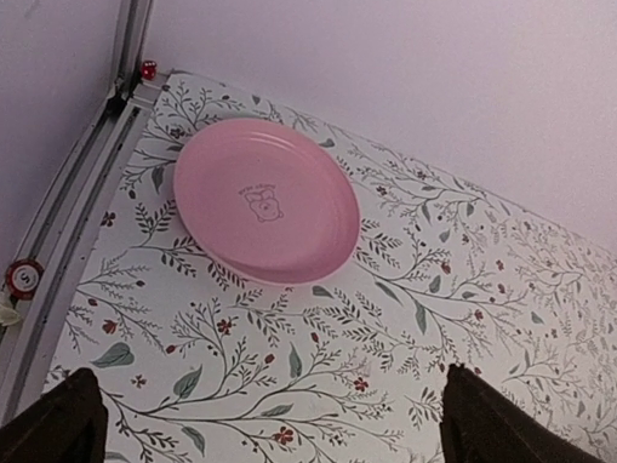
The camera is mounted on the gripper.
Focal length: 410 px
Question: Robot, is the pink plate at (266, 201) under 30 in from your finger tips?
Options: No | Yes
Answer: Yes

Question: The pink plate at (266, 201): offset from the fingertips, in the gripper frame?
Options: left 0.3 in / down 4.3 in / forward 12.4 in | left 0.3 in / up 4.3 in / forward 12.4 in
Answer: left 0.3 in / down 4.3 in / forward 12.4 in

